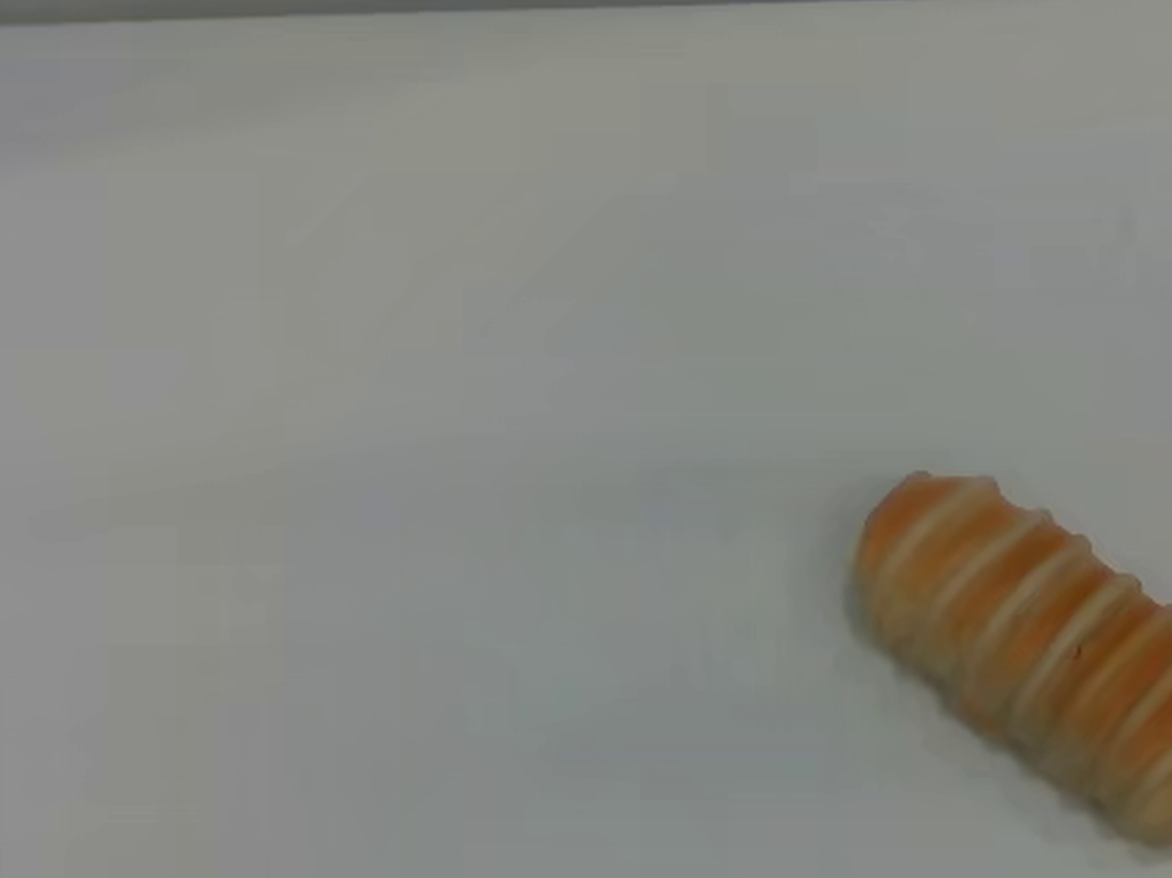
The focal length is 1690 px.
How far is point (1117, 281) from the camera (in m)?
0.60
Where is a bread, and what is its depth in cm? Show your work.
Pixel: (1048, 643)
Edge pixels: (1009, 741), (1131, 577)
Apparent size = √((1131 - 1009)² + (741 - 577)²) = 204 px
True size ≈ 6.1 cm
Depth = focal length · true size / apparent size = 1690 · 6.1 / 204 = 50.5 cm
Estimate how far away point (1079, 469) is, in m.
0.57
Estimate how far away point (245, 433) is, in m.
0.55
